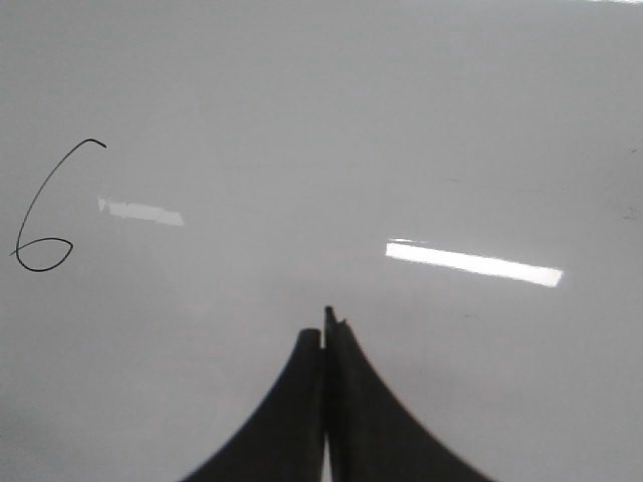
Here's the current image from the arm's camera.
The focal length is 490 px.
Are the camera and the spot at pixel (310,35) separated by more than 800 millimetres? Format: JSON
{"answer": false}
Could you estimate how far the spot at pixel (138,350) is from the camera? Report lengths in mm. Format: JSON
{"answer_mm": 416}
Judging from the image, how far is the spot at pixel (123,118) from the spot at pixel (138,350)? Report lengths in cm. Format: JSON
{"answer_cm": 20.2}
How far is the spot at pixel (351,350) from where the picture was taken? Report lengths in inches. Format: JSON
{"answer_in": 3.9}
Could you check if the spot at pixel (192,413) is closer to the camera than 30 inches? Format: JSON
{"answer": true}
